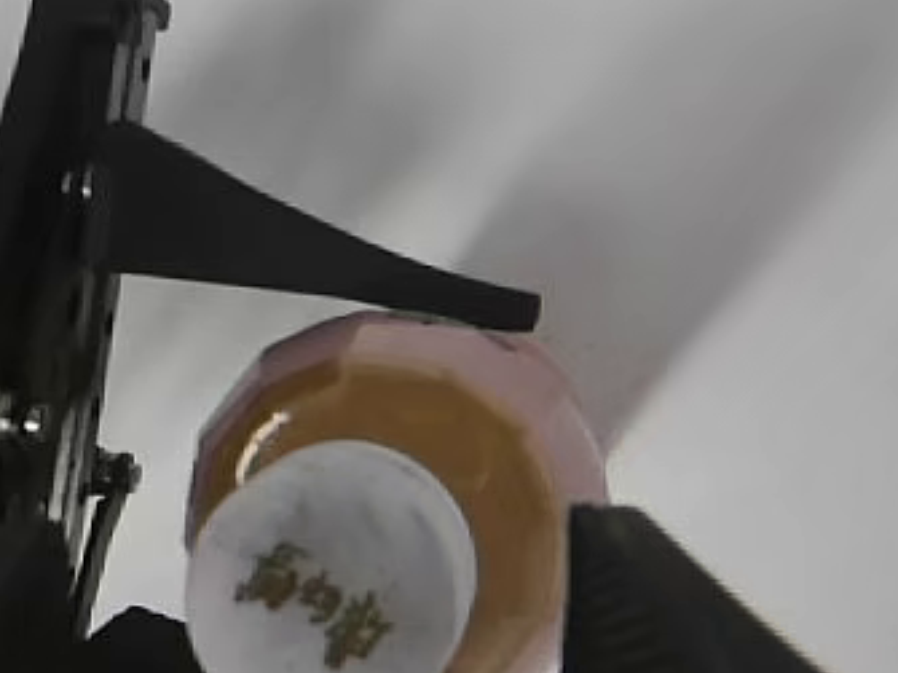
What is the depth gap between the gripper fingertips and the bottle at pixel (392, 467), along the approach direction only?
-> 2.3 cm
